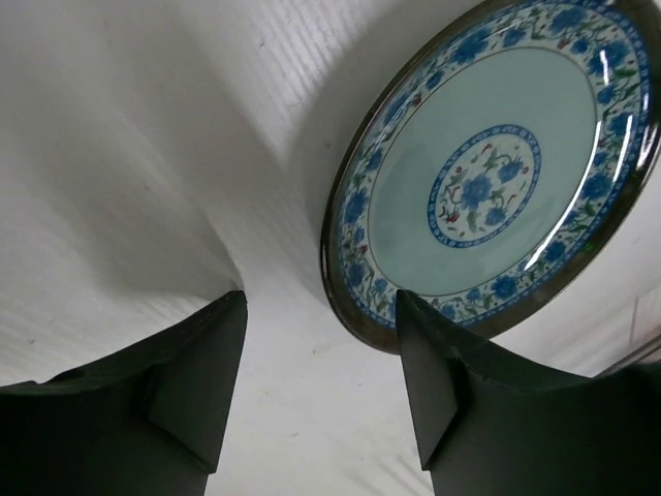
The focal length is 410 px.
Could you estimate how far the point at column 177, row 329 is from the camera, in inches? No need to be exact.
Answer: 4 in
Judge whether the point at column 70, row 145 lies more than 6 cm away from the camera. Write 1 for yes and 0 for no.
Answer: 1
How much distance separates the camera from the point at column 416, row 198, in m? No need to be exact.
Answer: 0.15 m
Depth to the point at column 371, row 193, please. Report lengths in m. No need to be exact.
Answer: 0.14 m
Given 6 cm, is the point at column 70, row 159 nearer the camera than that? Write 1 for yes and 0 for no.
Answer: 0
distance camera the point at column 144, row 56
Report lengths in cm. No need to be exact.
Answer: 10 cm
